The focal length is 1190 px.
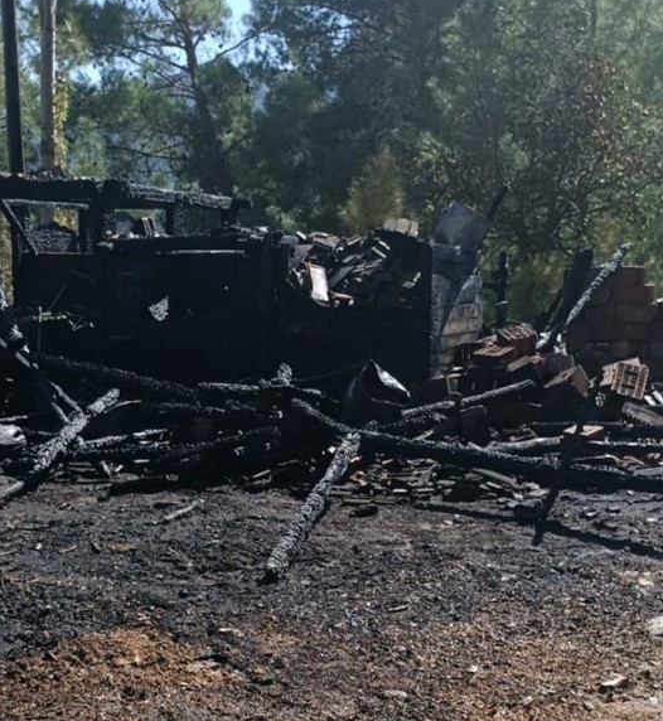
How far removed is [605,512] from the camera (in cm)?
688

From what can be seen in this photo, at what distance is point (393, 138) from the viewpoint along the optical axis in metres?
26.5

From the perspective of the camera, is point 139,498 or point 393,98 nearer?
point 139,498

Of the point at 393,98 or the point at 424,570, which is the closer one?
the point at 424,570

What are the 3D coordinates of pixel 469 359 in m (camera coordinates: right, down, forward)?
(1.15, 0.00, 9.95)

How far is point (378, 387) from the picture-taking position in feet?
28.5

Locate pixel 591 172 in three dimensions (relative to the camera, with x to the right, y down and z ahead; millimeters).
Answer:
(4601, -3330, 21123)

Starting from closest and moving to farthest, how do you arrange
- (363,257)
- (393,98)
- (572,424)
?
1. (572,424)
2. (363,257)
3. (393,98)

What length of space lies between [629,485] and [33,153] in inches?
1034

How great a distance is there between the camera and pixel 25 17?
28.8 metres

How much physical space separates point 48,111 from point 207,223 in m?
6.27

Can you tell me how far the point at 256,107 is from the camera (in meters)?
29.2

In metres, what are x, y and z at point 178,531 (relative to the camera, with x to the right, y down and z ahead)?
(-0.82, 0.92, 6.43)

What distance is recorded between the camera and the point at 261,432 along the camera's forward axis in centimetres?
781

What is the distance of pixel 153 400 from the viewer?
30.0ft

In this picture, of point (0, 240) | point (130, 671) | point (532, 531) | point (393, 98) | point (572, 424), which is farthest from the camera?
point (393, 98)

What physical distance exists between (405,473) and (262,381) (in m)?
1.49

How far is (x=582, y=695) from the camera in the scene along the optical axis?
418 cm

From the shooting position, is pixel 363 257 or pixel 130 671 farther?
pixel 363 257

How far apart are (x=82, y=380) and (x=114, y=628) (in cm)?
486

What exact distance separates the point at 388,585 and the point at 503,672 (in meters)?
1.14

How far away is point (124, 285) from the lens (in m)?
10.1

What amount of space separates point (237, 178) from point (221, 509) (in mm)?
22748
